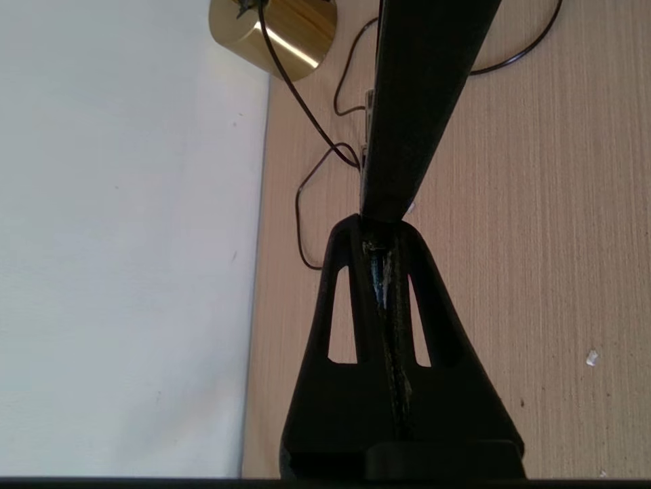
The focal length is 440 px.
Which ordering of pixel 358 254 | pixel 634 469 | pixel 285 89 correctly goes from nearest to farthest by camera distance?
pixel 358 254 → pixel 634 469 → pixel 285 89

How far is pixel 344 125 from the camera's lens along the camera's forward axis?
0.514 meters

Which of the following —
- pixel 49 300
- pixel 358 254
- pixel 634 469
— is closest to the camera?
pixel 358 254

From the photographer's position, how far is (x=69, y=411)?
0.399 meters

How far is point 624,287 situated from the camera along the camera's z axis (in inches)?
12.28

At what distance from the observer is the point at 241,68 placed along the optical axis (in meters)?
0.577

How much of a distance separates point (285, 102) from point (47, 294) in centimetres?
35.4

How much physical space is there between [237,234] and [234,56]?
226mm

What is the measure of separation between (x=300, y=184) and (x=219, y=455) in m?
0.328

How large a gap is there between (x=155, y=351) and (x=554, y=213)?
398 mm

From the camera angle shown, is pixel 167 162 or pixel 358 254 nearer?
pixel 358 254

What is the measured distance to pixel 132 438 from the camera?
438 millimetres

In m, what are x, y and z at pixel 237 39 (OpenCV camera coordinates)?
(-0.099, -0.228, 0.500)

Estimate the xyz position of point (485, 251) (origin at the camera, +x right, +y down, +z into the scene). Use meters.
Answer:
(0.136, 0.006, 0.382)

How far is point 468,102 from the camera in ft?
1.365

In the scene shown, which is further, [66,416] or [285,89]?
[285,89]

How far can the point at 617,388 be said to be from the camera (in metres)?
0.304

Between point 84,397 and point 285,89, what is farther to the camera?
point 285,89

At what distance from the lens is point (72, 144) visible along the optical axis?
42.0 cm

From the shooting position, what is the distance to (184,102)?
51.0 cm

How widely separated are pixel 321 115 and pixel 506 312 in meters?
0.315

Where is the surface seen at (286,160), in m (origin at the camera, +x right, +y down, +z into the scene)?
(-0.051, -0.106, 0.566)

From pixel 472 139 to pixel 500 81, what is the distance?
5.6 centimetres
